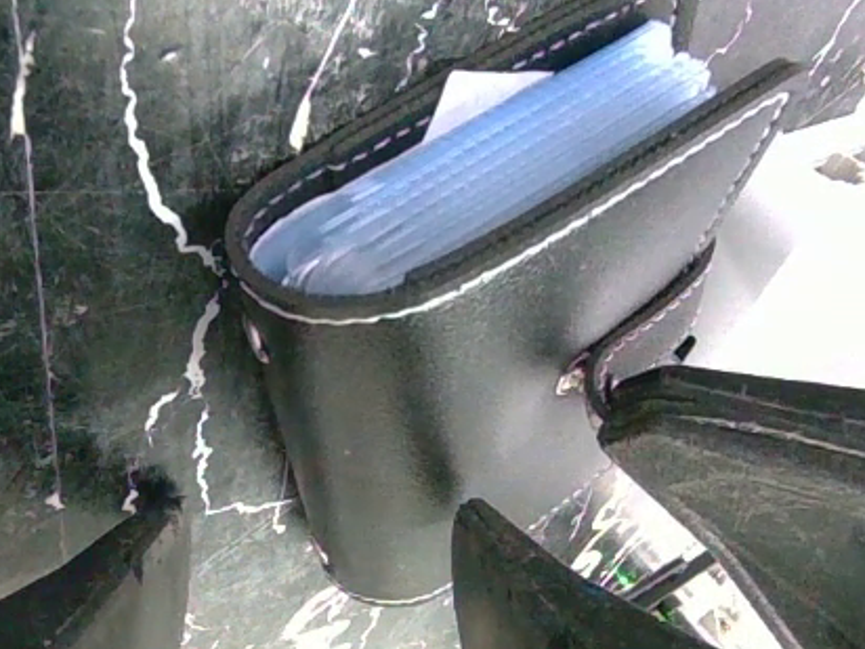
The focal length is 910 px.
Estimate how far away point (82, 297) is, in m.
0.104
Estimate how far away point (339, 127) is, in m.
0.108
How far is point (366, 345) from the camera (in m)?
0.102
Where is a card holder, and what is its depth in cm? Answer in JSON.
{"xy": [433, 374], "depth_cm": 11.1}
